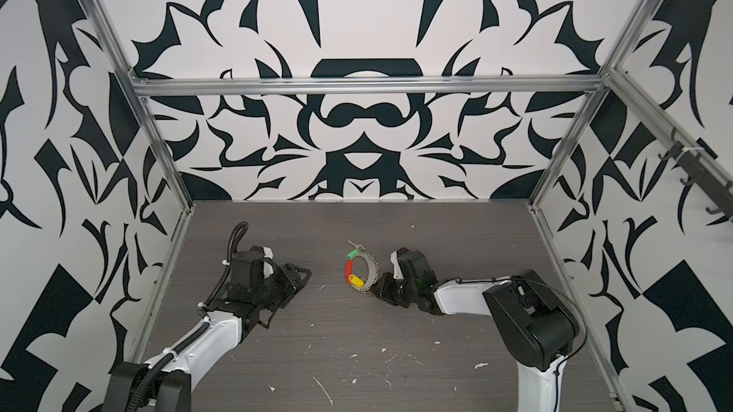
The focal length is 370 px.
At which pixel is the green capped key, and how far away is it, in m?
(351, 254), 1.093 m
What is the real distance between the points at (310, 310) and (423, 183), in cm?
56.6
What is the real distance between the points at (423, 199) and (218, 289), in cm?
80.1
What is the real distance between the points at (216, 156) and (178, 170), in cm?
14.2
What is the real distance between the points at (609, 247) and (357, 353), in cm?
68.9
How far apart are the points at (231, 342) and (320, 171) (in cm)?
69.5
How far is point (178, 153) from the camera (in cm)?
112.3
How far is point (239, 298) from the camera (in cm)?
69.7
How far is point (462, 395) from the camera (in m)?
0.836
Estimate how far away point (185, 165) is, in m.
1.157
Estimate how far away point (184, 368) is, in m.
0.472
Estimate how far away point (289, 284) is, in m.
0.784
